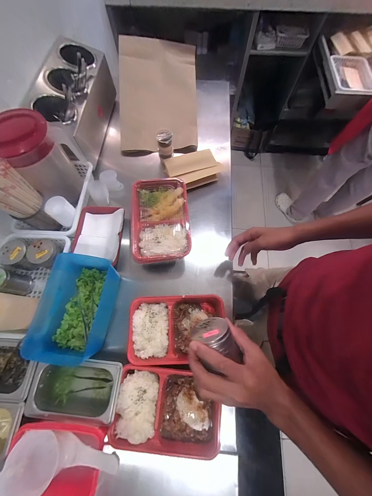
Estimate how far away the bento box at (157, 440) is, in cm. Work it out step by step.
Edge pixels: (108, 427), (220, 426)
Physical size ~ 23.6 cm
Size in pixels = sqrt((220 - 108)**2 + (427 - 426)**2) = 112 px
Focal length ~ 200 px
Distance = focal length * physical size / size in pixels = 200 * 23.6 / 112 = 42.1 cm
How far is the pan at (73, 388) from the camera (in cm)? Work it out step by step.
Edge pixels: (29, 392), (118, 392)
Physical size ~ 18.8 cm
Size in pixels = 118 - 29 = 89 px
Distance = focal length * physical size / size in pixels = 200 * 18.8 / 89 = 42.2 cm
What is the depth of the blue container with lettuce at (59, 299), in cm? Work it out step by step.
Edge pixels: (97, 257), (54, 365)
Physical size ~ 26.8 cm
Size in pixels = sqrt((97 - 54)**2 + (365 - 257)**2) = 116 px
Distance = focal length * physical size / size in pixels = 200 * 26.8 / 116 = 46.2 cm
